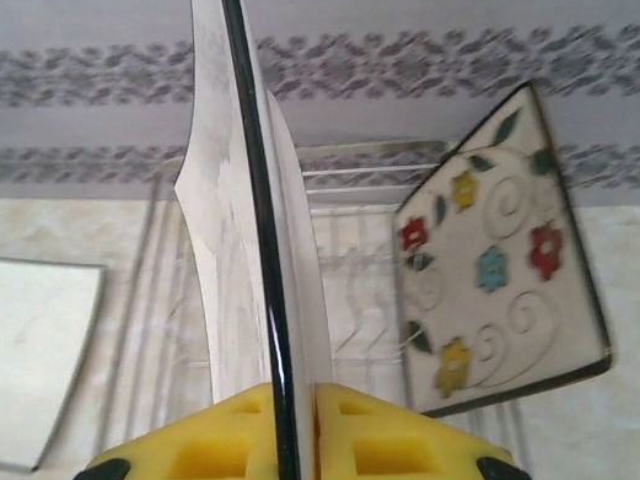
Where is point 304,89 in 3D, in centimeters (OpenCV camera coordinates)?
(-1.4, -13.2, 41.8)

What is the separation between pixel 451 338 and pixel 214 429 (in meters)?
0.359

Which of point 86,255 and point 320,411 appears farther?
point 86,255

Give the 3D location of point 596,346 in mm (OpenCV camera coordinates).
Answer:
(149, 58, 268)

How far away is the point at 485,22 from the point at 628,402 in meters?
0.355

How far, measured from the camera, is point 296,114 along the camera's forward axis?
1.471ft

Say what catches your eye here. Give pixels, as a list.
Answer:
- held square plate (256,208)

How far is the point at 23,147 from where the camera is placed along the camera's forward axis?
52.9 cm

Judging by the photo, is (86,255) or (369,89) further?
(86,255)

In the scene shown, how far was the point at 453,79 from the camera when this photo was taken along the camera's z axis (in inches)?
15.52

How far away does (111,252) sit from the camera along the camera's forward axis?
0.576m

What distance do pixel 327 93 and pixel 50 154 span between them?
1.100 feet

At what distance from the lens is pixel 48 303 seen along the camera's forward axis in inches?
21.72

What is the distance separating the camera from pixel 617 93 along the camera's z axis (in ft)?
1.292

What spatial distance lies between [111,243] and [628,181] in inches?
22.66

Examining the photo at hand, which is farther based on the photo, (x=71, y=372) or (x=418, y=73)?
(x=71, y=372)

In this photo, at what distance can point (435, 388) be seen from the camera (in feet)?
1.332

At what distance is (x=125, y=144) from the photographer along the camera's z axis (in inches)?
19.96
